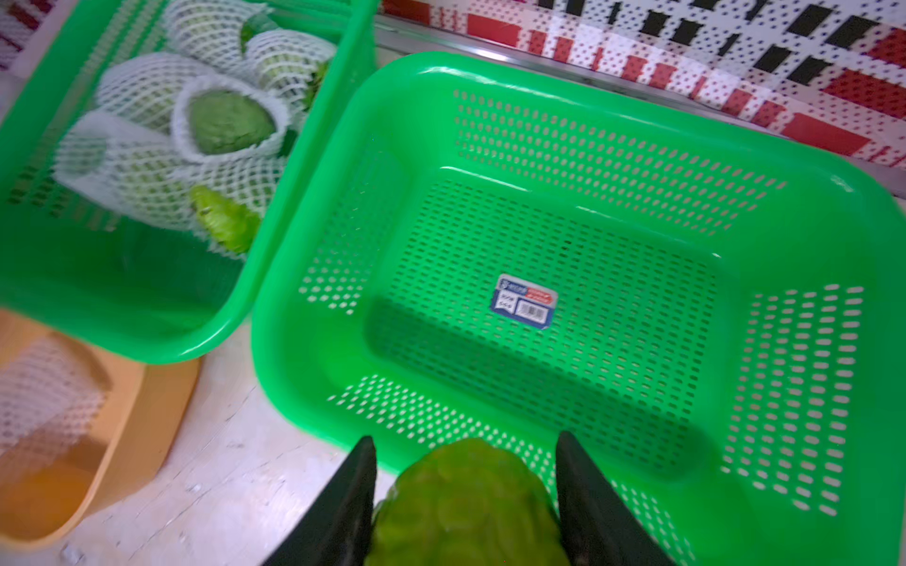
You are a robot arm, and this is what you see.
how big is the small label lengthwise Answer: 5.5 centimetres
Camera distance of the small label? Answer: 28.7 centimetres
